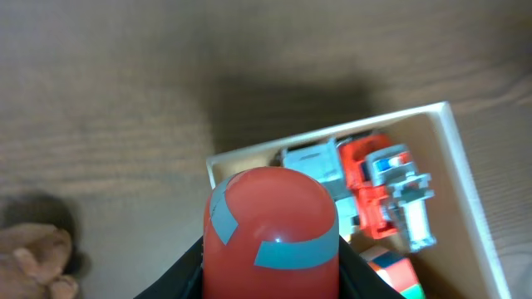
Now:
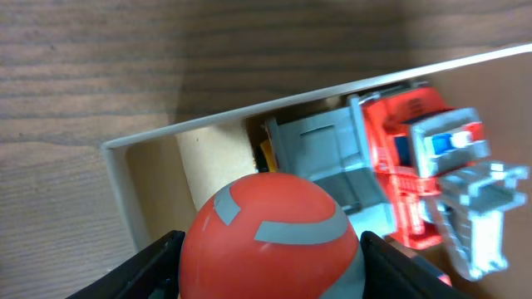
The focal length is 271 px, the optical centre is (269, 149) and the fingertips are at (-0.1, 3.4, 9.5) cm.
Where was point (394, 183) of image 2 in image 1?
[362, 194]
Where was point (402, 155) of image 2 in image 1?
[364, 175]
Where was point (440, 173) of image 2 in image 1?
[385, 182]
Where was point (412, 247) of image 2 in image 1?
[377, 237]
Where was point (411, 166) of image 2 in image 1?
[369, 180]
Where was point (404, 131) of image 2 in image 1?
[363, 159]
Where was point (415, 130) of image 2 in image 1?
[369, 157]
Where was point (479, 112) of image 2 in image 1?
[407, 146]
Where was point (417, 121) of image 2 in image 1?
[371, 152]
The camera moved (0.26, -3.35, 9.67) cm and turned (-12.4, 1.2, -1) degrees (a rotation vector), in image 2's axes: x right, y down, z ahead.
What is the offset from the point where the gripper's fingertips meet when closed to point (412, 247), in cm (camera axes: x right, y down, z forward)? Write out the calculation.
In image 1: (377, 237)
Lens distortion: small
Without the rotation = (377, 237) rotated by (12.4, -1.2, 1) degrees = (365, 177)
Parallax in y = 177 - 247 = -70 px
Pixels from centre = 177 - 149 = 28 px
Depth = (focal length · move down - pixels from centre · move ahead) / parallax = (271 · (-3.35) - 28 · 9.67) / (-70) = (-907.85 - 270.76) / (-70) = -1178.61 / (-70) = 16.8 cm
Right of the camera = (x - centre x) · depth / focal length = (412 - 269) · 16.8 / 271 = 8.9 cm
Down from the camera = (y - centre y) · depth / focal length = (247 - 149) · 16.8 / 271 = 6.1 cm
Offset = (right, down, depth) - fingertips = (8.9, 6.1, 16.8) - (-0.1, 3.4, 9.5) = (9.0, 2.7, 7.3) cm
If I closed now, would that point be between the fingertips? no
